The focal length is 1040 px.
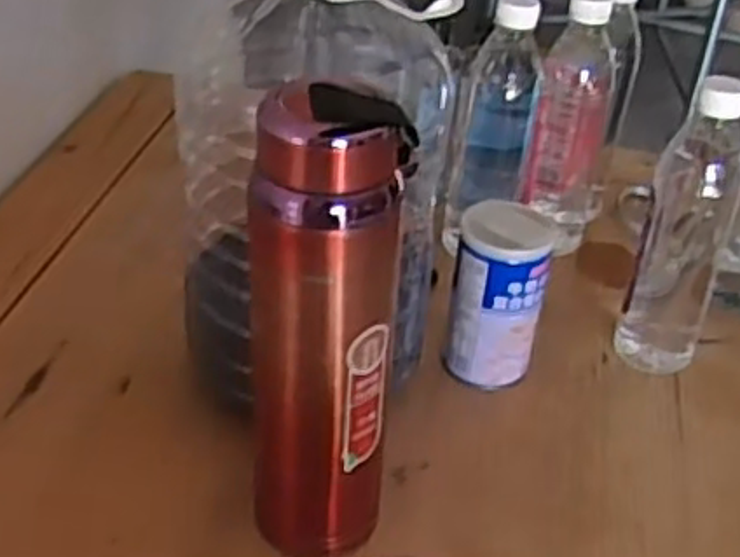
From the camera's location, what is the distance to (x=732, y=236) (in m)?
0.831

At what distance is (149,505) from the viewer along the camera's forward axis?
0.639 m

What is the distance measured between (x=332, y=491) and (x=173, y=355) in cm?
20.8

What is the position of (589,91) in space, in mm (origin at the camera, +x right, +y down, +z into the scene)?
(175, -150, 834)

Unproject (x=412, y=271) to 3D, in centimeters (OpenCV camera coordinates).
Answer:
(2.8, -0.5, 68.6)

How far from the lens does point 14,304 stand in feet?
2.641

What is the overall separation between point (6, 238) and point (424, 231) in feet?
1.311

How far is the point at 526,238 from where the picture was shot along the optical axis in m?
0.702

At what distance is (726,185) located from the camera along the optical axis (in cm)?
70.1

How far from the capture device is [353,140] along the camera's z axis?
0.486 m

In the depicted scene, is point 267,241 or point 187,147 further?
point 187,147

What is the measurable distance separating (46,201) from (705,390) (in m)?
0.584

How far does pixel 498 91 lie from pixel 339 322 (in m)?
0.353

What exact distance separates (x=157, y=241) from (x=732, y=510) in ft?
1.666

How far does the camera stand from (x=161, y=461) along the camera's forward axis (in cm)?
66.8

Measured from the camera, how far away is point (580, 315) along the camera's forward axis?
831 mm

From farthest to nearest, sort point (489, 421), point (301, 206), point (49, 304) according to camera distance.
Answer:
point (49, 304)
point (489, 421)
point (301, 206)

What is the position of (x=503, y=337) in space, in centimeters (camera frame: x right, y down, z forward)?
(9.4, 4.2, 73.2)

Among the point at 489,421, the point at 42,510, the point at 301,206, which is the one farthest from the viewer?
the point at 489,421

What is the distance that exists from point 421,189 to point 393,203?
0.155 m

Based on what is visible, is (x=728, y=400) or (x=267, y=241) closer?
(x=267, y=241)

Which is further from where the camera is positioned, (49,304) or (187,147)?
(49,304)

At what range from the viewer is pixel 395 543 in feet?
2.071
